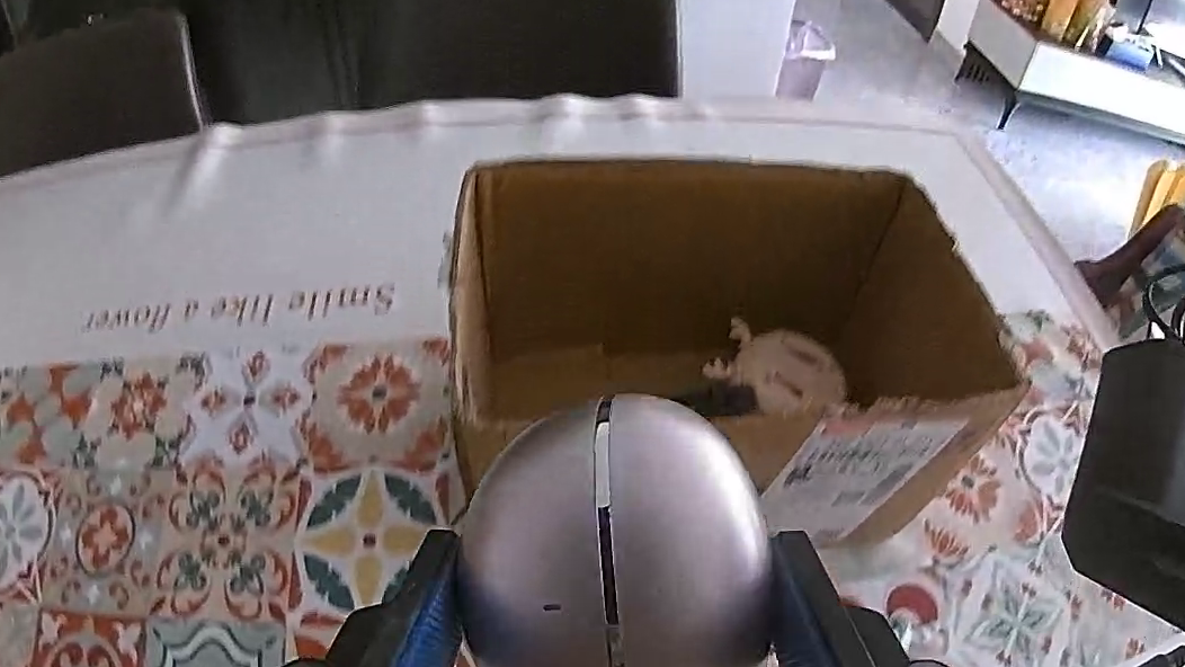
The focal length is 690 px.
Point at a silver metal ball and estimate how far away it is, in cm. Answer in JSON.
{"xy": [613, 539], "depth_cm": 9.7}
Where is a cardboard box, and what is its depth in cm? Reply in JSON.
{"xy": [600, 279], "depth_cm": 37.7}
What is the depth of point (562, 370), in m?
0.413
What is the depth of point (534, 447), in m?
0.106
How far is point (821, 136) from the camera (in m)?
0.622
